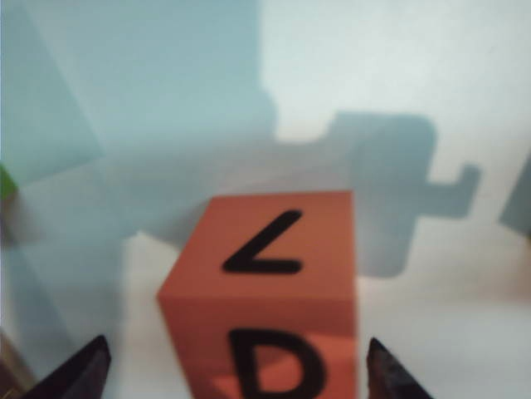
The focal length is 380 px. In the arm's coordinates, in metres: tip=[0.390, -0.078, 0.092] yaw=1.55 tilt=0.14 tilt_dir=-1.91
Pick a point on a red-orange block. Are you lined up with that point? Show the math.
Red-orange block: at (257, 297)
Where the gripper would land: (239, 339)
Error right in the picture ~ 0.005 m
Error up in the picture ~ 0.015 m
Picture right, in the arm's axes = (cos(yaw), sin(yaw)) = (cos(1.55), sin(1.55)) = (0.021, 1.000)
Picture up, in the arm's axes = (-sin(yaw), cos(yaw)) = (-1.000, 0.021)
Move = error right * picture right + error up * picture up = 0.005 * (0.021, 1.000) + 0.015 * (-1.000, 0.021) = (-0.015, 0.005) m
New position = tip + move = (0.390, -0.078) + (-0.015, 0.005) = (0.375, -0.073) m
Distance to move = sqrt((-0.015)**2 + 0.005**2) = 0.016 m
Lined up (within 0.02 m)? 0.016 < 0.02, so yes
